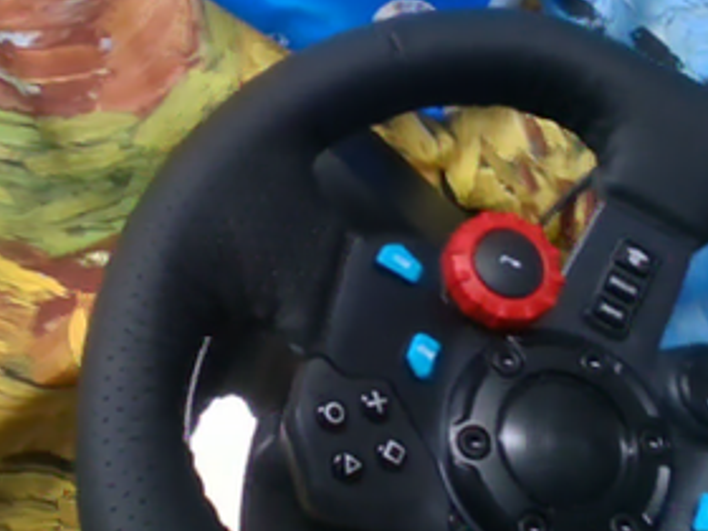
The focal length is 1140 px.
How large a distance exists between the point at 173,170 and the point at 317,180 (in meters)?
0.04

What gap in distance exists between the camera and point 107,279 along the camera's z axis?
0.31 metres

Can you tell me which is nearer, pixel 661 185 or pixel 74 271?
pixel 661 185

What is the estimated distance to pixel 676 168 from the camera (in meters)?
0.37

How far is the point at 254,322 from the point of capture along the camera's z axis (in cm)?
32.3

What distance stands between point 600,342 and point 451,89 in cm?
9.1

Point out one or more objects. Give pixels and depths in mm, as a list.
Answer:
- red knob (501, 269): 340 mm

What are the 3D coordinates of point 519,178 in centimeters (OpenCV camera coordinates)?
(6.9, -3.6, 47.9)

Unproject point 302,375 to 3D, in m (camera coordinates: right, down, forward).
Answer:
(-0.015, 0.031, 0.321)

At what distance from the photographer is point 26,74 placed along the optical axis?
1.729 ft

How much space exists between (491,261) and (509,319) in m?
0.02

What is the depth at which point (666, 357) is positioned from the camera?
359 mm

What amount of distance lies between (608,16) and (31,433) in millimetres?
328

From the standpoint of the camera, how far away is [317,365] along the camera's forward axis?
0.32 m

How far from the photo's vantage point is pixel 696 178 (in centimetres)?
37.1

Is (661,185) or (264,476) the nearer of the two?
(264,476)

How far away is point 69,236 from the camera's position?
21.51 inches

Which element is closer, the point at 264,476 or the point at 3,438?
the point at 264,476
